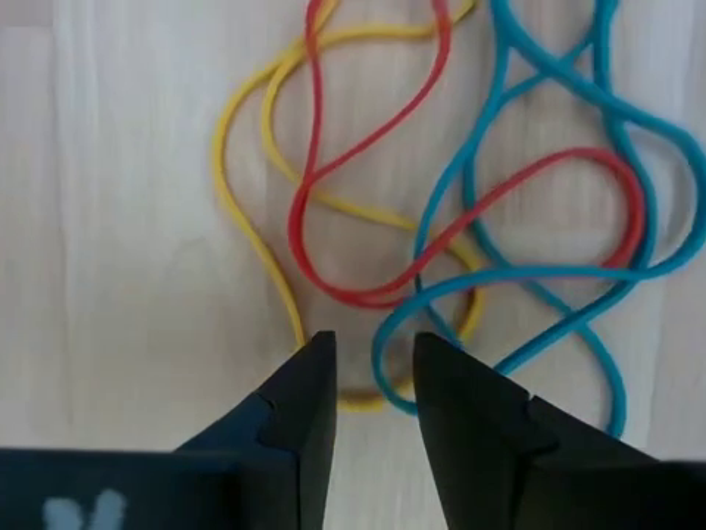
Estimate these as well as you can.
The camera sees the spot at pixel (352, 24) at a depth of 10.4cm.
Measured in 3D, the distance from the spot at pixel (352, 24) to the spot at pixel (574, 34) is 4.9cm.
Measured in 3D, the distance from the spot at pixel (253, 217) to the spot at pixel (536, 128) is 6.6cm.
